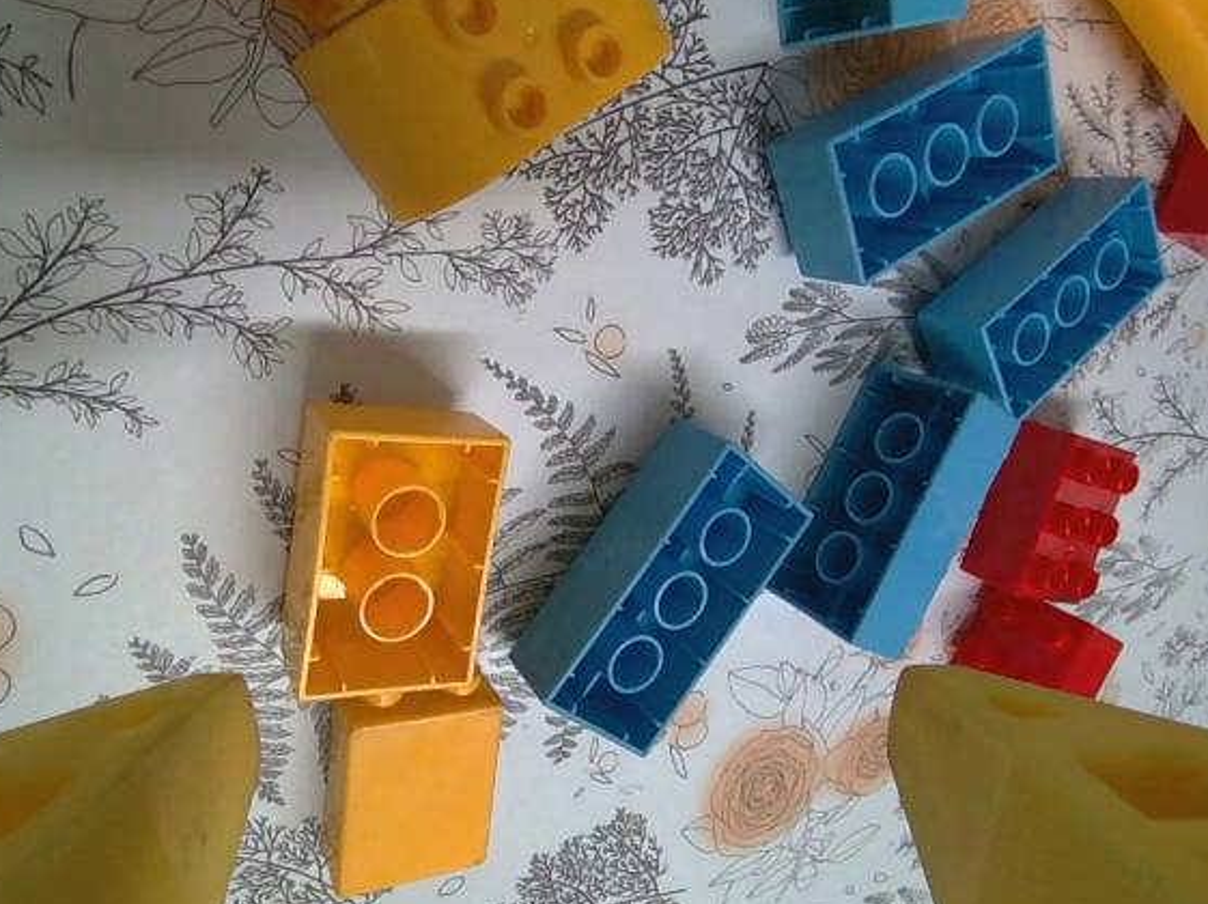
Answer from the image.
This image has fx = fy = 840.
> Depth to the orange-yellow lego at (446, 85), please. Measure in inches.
Approx. 5 inches.
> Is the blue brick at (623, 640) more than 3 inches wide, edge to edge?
No.
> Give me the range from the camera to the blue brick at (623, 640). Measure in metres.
Approx. 0.17 metres.
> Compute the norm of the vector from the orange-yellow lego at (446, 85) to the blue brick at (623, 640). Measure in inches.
Approx. 4 inches.
